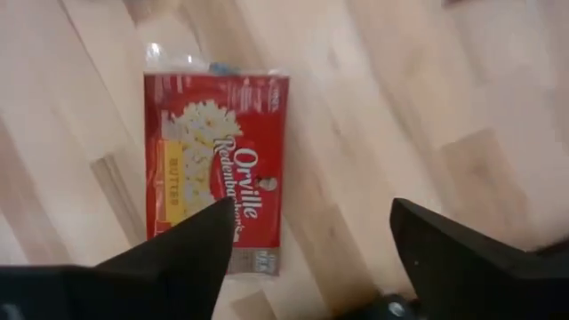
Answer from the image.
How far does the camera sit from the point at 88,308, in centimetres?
3.8
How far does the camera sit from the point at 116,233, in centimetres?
21.8
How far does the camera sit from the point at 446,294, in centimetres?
7.6
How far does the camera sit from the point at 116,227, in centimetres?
21.8
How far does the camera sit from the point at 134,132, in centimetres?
21.3
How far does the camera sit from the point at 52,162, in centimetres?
21.8
